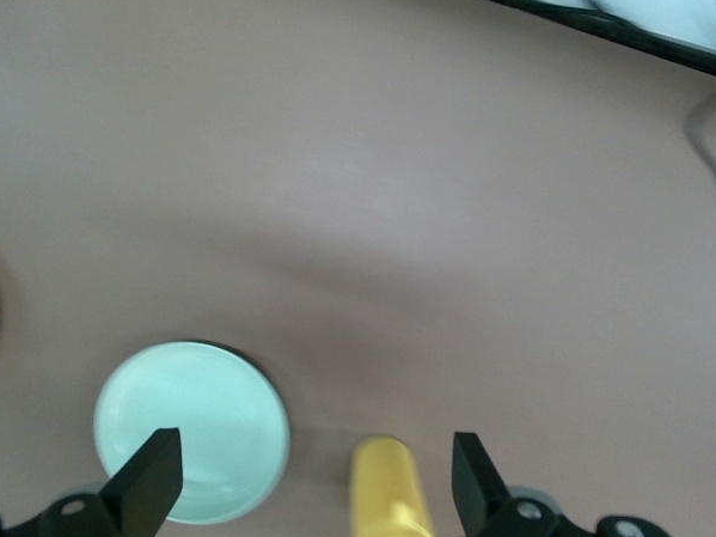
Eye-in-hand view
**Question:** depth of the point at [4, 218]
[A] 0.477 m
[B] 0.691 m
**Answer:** A

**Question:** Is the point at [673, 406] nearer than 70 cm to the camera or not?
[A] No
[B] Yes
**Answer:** B

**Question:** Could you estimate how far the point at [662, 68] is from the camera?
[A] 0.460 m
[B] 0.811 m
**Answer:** A

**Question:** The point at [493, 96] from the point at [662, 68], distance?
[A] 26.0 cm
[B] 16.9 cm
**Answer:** B

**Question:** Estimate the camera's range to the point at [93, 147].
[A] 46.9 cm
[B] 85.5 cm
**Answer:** A

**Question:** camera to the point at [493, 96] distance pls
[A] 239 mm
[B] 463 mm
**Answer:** B

